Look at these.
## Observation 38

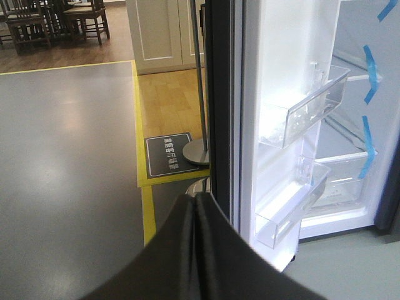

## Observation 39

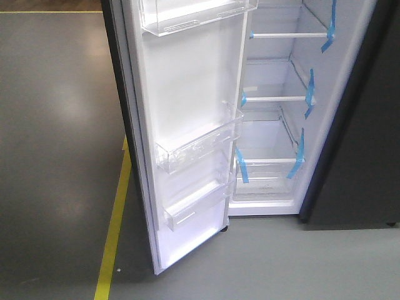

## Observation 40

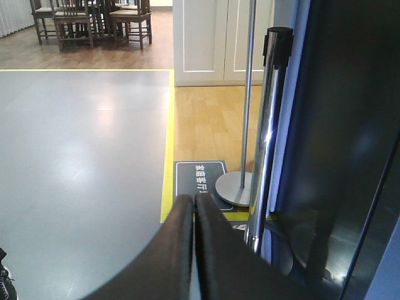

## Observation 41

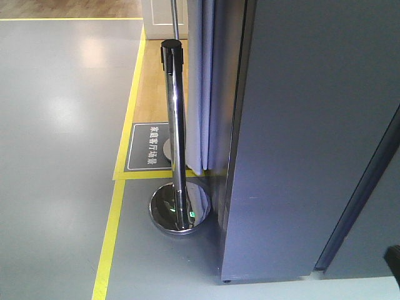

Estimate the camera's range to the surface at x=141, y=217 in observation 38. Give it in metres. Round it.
1.5
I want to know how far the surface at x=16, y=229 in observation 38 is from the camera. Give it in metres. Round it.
1.5
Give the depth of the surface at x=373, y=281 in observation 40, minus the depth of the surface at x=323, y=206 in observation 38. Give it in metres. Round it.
-0.5
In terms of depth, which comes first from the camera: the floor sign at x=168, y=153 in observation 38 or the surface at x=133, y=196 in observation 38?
surface at x=133, y=196 in observation 38
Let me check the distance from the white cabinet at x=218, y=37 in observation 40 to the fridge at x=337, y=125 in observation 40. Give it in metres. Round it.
2.2
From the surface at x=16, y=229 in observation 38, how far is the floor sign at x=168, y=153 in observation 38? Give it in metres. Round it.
0.9
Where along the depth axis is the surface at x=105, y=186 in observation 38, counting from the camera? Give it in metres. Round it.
1.8
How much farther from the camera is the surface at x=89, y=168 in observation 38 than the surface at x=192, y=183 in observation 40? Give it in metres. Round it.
0.3
